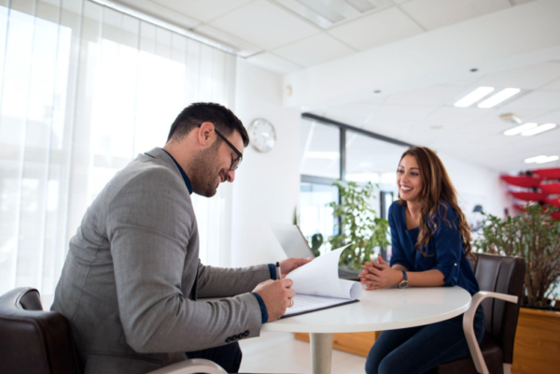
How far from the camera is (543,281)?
2.94 meters

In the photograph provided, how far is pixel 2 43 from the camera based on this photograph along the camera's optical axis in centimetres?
240

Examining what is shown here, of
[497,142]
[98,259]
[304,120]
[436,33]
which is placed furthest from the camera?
[497,142]

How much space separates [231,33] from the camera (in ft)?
11.1

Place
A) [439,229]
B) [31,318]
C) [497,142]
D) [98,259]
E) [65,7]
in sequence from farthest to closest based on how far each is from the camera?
[497,142], [65,7], [439,229], [98,259], [31,318]

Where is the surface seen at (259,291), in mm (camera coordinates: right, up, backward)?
(-56, -291, -1075)

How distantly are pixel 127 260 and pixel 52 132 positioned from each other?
213 centimetres

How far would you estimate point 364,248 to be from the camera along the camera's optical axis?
4750 mm

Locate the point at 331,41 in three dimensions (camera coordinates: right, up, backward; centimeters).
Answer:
(47, 132, -349)

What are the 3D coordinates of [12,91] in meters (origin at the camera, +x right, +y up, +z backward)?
(-1.69, 0.61, -2.43)

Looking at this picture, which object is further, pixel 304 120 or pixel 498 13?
pixel 304 120

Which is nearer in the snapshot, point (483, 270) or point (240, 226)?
point (483, 270)

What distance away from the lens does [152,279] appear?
2.88 feet

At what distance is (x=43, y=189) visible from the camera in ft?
8.31

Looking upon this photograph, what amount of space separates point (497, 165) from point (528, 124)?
4.92 m

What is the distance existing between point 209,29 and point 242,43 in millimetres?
365

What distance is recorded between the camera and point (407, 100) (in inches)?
190

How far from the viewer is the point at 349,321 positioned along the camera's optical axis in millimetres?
1058

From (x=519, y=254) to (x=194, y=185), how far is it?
2.89 m

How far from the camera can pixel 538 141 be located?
24.3 ft

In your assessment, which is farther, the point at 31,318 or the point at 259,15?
the point at 259,15

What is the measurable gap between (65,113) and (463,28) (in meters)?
3.08

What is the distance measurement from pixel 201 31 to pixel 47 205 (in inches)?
74.8
